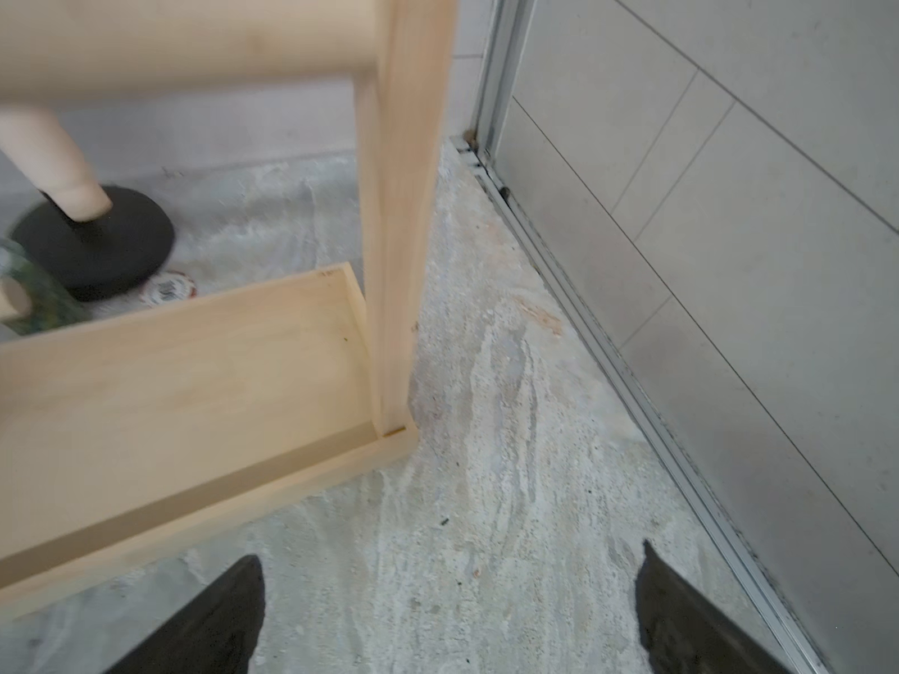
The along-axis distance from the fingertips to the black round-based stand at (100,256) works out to 0.245 m.
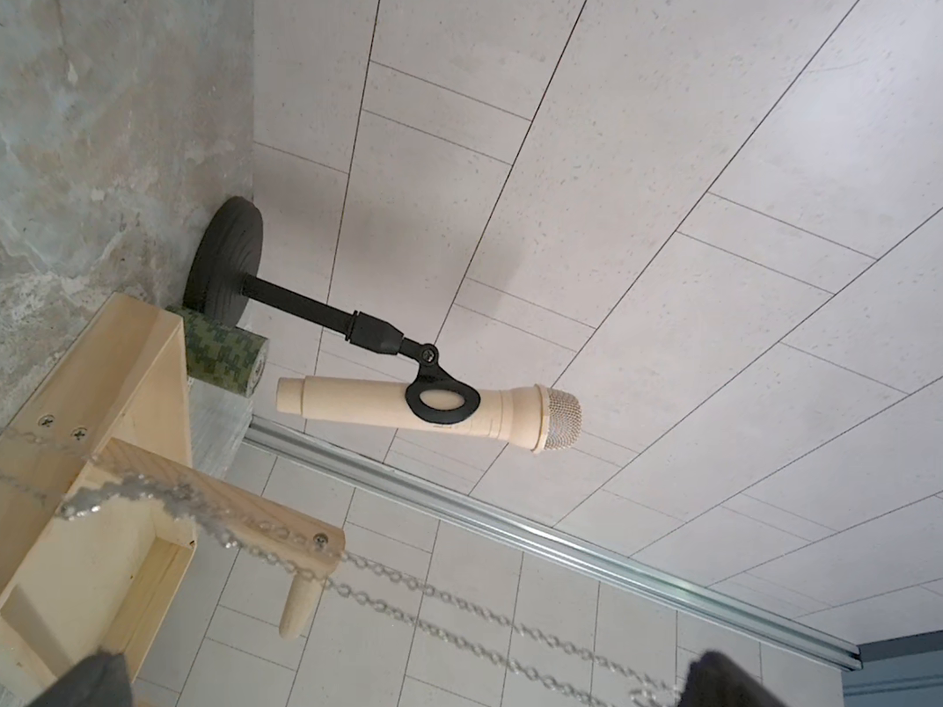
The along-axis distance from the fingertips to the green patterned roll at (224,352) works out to 0.258 m.
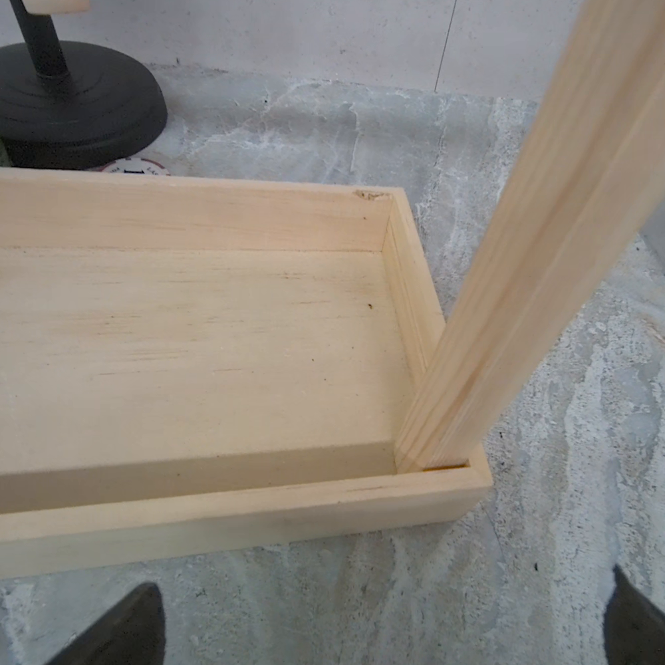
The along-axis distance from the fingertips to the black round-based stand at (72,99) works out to 0.234 m.
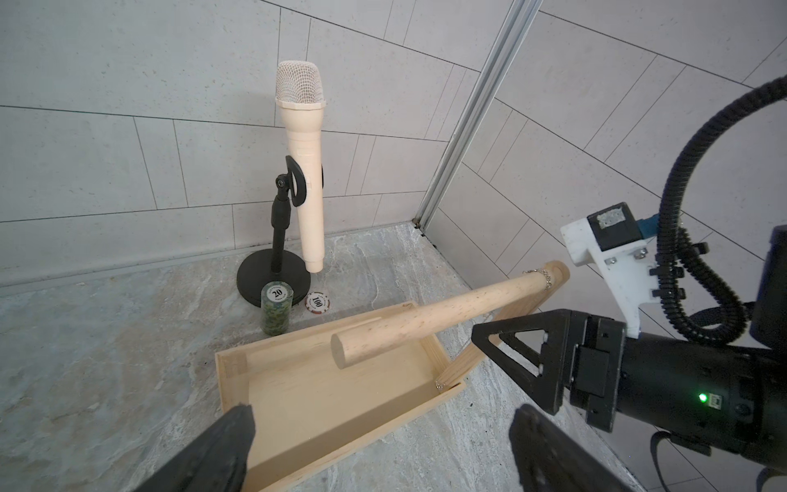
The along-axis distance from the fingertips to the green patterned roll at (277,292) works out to 0.236 m.
